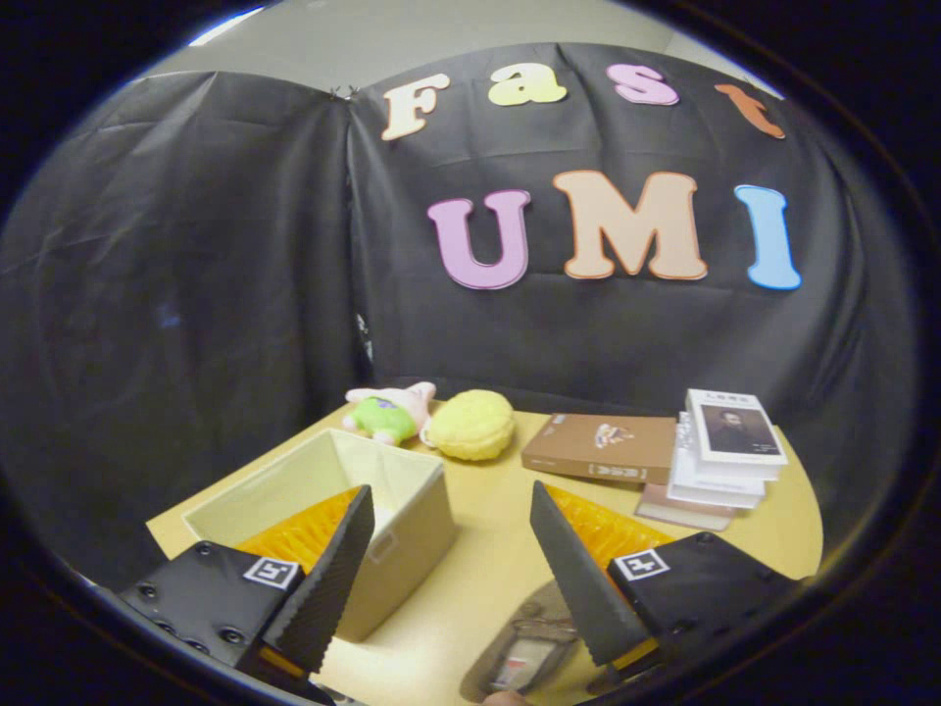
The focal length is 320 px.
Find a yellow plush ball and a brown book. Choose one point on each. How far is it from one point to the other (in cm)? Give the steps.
Yellow plush ball: pixel (470, 425), depth ≈ 55.9 cm
Brown book: pixel (610, 447), depth ≈ 47.3 cm
Difference in the image plane ≈ 23.1 cm
Depth difference = 55.9 - 47.3 = 8.6 cm
Distance = sqrt(difference in the image plane^2 + depth difference^2) = sqrt(23.1^2 + 8.6^2) = 24.6 cm
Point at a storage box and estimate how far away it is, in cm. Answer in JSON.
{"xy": [340, 462], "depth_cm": 44.0}
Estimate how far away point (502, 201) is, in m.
0.745
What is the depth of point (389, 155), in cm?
85.2
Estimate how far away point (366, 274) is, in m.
0.992
